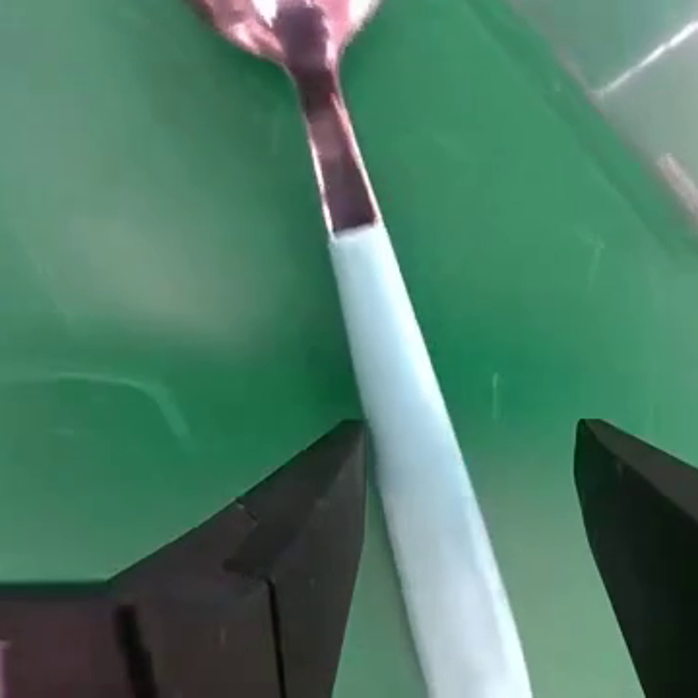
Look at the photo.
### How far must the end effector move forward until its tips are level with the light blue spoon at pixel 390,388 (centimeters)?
Around 0.7 cm.

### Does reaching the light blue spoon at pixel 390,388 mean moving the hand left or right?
Left.

